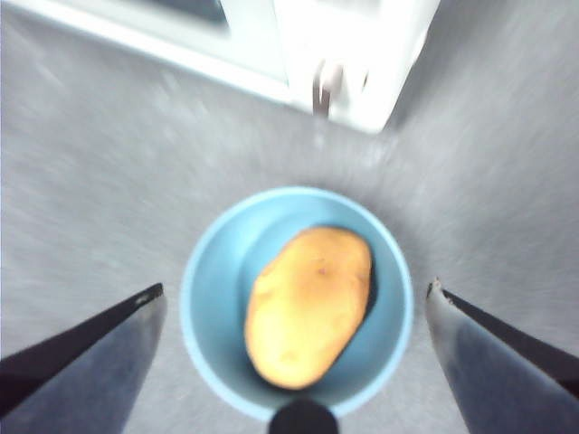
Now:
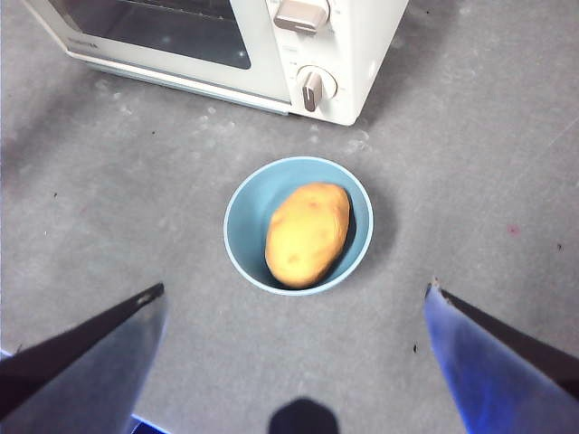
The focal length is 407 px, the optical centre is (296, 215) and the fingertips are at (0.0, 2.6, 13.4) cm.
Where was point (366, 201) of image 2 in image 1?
[399, 263]
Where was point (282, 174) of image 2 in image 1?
[273, 209]
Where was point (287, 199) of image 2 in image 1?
[280, 254]
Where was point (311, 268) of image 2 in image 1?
[315, 368]
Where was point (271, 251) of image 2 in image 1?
[255, 339]
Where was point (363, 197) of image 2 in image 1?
[393, 257]
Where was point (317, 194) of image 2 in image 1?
[326, 255]
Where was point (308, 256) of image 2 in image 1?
[311, 354]
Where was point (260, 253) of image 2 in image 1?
[236, 328]
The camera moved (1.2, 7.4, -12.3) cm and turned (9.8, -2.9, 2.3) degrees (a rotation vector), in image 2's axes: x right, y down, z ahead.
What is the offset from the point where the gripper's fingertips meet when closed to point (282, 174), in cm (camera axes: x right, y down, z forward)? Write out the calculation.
Same point in image 1: (273, 209)
Lens distortion: small
With the camera's turn undone = (273, 209) rotated by (-9.8, 2.9, -2.3) degrees = (295, 280)
Shift in y = 280 - 174 = 106 px
Pixels from centre = 280 - 215 = 65 px
Depth = (focal length * move down - pixels from centre * move ahead) / shift = (407 * 7.4 - 65 * (-12.3)) / 106 = (3011.8 - (-799.5)) / 106 = 3811.3 / 106 = 36.0 cm
Right of the camera = (x - centre x) * depth / focal length = (282 - 296) * 36.0 / 407 = -1.2 cm
Down from the camera = (y - centre y) * depth / focal length = (174 - 215) * 36.0 / 407 = -3.6 cm
Offset = (right, down, depth) - fingertips = (-1.2, -3.6, 36.0) - (0.0, 2.6, 13.4) = (-1.2, -6.2, 22.6) cm
Between the fingers? no
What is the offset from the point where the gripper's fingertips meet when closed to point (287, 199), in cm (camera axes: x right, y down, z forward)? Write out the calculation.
Same point in image 1: (280, 254)
Lens distortion: small
With the camera's turn undone = (280, 254) rotated by (-9.8, 2.9, -2.3) degrees = (304, 326)
Shift in y = 326 - 199 = 127 px
Pixels from centre = 326 - 215 = 111 px
Depth = (focal length * move down - pixels from centre * move ahead) / shift = (407 * 7.4 - 111 * (-12.3)) / 127 = (3011.8 - (-1365.3)) / 127 = 4377.1 / 127 = 34.5 cm
Right of the camera = (x - centre x) * depth / focal length = (287 - 296) * 34.5 / 407 = -0.8 cm
Down from the camera = (y - centre y) * depth / focal length = (199 - 215) * 34.5 / 407 = -1.4 cm
Offset = (right, down, depth) - fingertips = (-0.8, -1.4, 34.5) - (0.0, 2.6, 13.4) = (-0.8, -4.0, 21.1) cm
Between the fingers? no
